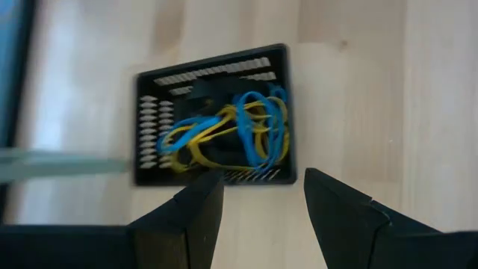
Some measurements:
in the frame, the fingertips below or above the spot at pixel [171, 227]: above
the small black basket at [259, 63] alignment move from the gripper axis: right: 1 cm; up: 4 cm
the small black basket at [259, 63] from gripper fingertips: 13 cm
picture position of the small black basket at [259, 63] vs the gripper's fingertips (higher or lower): higher
